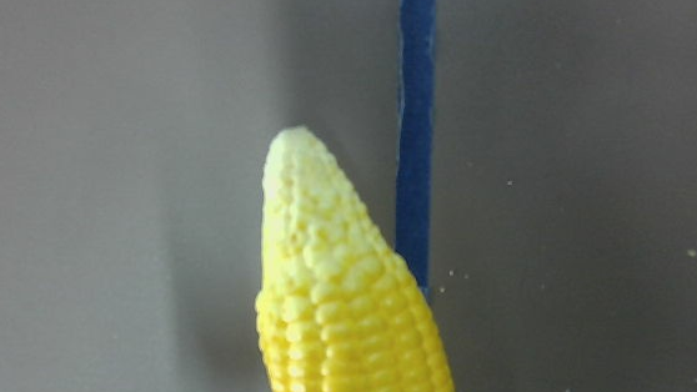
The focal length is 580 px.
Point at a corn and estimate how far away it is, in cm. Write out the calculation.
Pixel: (349, 336)
Opposite edges: (269, 376), (434, 328)
Apparent span = √((434 − 269)² + (376 − 328)²) = 172 px
Real span ≈ 4.1 cm
Depth = focal length × real span / apparent span = 580 × 4.1 / 172 = 13.8 cm
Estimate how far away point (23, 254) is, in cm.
18.2
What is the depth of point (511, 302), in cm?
17.9
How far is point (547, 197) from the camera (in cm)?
17.3
